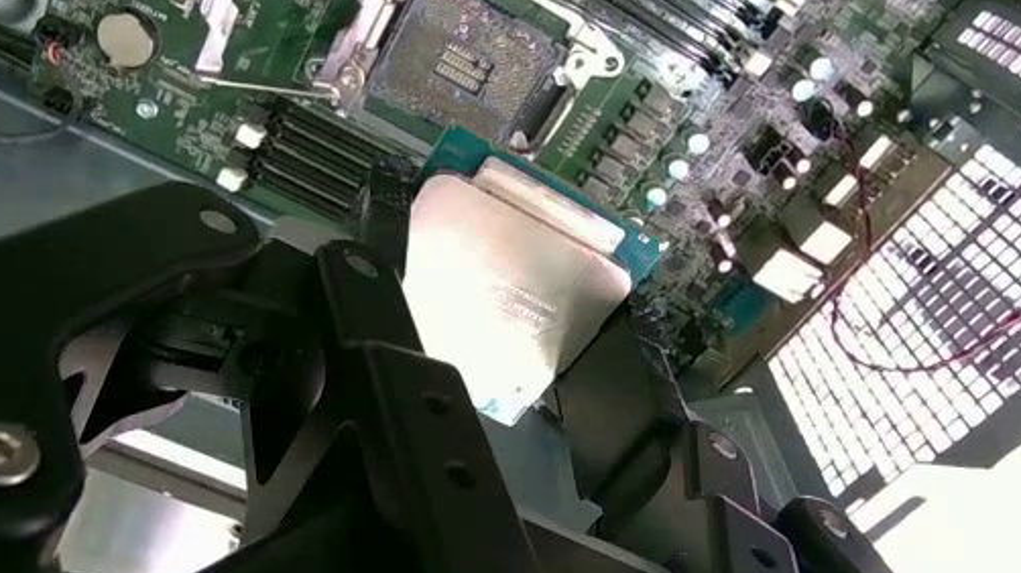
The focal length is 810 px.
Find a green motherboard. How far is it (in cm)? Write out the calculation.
Location: (680, 27)
Opposite edges: (47, 104), (902, 104)
Apparent size = 902 - 47 = 855 px
Physical size ≈ 32.4 cm
Depth = focal length · physical size / apparent size = 810 · 32.4 / 855 = 30.7 cm
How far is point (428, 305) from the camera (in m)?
0.150
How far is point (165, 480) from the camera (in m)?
0.216
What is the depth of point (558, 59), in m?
0.296
